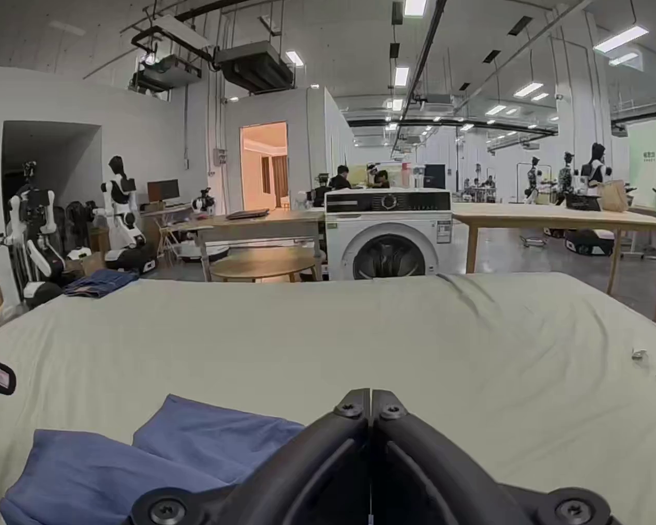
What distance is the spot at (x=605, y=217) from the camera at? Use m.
About 1.13 metres
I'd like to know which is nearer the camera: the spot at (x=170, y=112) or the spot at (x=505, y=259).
The spot at (x=505, y=259)
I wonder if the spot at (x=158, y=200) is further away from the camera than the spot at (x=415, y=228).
Yes
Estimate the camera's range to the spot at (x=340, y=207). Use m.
About 1.32 metres
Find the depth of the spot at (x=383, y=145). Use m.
About 7.53 metres
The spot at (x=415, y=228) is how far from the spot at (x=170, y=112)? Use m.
About 6.26 metres
